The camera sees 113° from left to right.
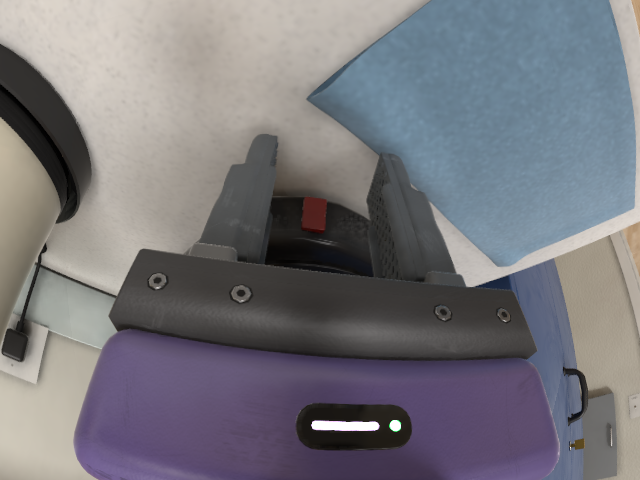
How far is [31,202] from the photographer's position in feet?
0.439

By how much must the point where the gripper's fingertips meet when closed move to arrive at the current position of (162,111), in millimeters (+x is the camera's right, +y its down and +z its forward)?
(-87, -36, 1)

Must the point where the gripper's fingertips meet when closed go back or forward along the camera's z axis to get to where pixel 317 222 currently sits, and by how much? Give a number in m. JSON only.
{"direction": "forward", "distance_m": 0.044}

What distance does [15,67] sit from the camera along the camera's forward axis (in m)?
0.100

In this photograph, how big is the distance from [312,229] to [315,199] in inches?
0.80

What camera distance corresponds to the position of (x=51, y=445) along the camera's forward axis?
0.899 ft

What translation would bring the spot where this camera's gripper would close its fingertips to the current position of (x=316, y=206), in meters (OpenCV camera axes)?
(-0.005, 0.013, 0.049)

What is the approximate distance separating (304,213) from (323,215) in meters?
0.012

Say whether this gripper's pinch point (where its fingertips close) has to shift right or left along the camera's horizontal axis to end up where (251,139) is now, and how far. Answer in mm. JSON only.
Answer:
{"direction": "left", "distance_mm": 40}

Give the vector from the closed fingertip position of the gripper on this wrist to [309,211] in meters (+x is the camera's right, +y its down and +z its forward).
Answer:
(-0.009, 0.016, 0.047)

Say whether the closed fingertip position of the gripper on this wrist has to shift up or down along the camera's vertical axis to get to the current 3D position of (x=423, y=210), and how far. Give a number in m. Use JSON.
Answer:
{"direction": "down", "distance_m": 0.023}

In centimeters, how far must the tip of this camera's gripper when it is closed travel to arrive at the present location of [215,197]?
10.1

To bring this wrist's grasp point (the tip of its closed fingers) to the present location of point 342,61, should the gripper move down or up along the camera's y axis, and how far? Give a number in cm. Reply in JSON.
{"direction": "up", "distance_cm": 4.5}

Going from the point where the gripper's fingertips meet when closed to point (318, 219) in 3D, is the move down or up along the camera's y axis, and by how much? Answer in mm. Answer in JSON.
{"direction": "down", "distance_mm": 21}

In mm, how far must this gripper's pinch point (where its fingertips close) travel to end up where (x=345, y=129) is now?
29

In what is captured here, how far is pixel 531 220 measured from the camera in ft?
0.704

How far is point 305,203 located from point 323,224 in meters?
0.018

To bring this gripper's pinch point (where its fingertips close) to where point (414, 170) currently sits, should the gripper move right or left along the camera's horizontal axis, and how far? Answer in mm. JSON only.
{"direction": "right", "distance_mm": 51}

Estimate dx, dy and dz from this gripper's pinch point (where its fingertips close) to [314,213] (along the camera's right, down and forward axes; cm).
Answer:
(-0.6, 1.7, 4.8)

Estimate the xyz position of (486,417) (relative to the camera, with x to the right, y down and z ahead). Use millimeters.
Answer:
(31, 33, 48)
